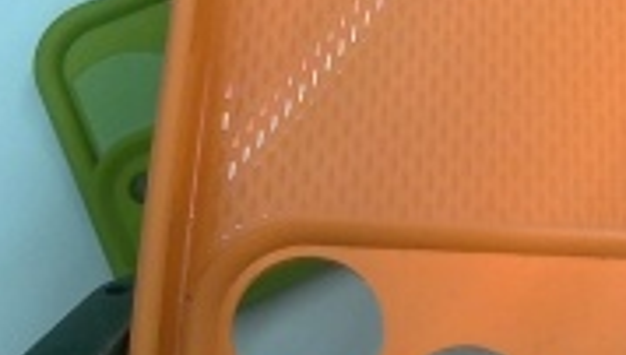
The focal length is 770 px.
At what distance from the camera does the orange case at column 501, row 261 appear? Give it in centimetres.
7.6
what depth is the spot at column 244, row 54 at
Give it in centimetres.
8.6
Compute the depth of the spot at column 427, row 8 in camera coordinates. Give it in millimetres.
87
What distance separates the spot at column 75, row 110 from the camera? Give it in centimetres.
17.4
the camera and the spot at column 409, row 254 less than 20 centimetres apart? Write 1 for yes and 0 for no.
1
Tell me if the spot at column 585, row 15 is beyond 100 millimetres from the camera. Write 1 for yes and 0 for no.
0
